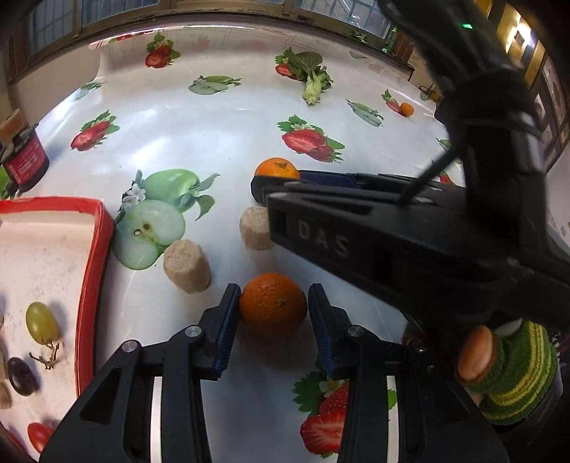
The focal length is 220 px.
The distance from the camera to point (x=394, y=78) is 0.39 m.
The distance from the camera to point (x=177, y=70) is 0.29 m.
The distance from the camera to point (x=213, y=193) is 0.17 m.
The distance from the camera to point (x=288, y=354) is 0.12 m.
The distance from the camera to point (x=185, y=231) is 0.14 m.
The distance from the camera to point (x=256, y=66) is 0.34 m.
